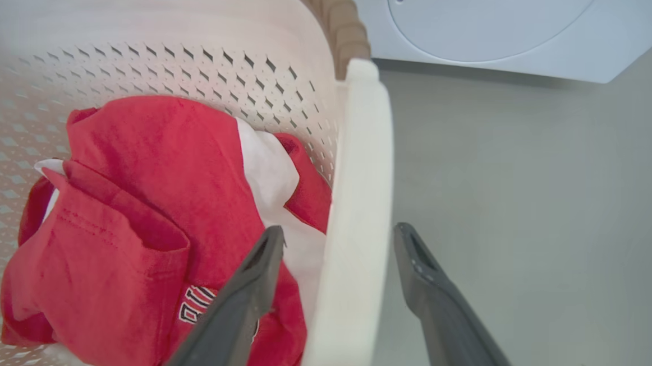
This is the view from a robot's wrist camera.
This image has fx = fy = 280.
The segment joining the surface at (135, 101) and the surface at (152, 202) has a length of 6.5 cm.
The range from the camera to the surface at (152, 202) is 16.7 cm.
Along the camera's viewing axis, the surface at (151, 175) is 17.1 cm out.
Weighing the surface at (195, 89) against the surface at (233, 243) for camera distance, the nearer is the surface at (233, 243).
From the viewpoint of this photo, the surface at (603, 347) is 17.8 cm away.
The distance between the camera and the surface at (135, 101) comes out to 17.8 cm.
